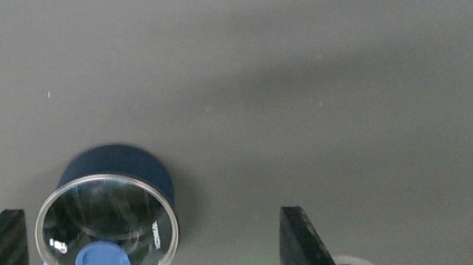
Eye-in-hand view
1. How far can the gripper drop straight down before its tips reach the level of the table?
around 38.0 centimetres
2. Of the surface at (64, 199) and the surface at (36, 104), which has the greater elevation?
the surface at (64, 199)
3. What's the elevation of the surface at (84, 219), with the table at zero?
around 7.0 centimetres
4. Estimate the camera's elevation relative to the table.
around 51.6 centimetres
